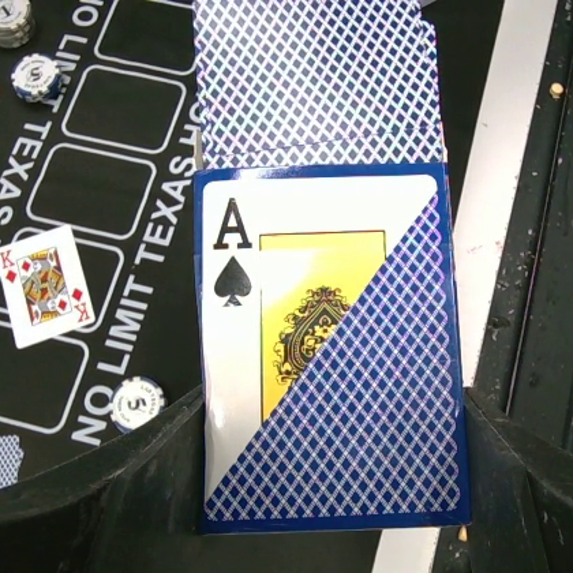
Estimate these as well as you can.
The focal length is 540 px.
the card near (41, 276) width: 6 centimetres
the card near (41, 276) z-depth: 42 centimetres
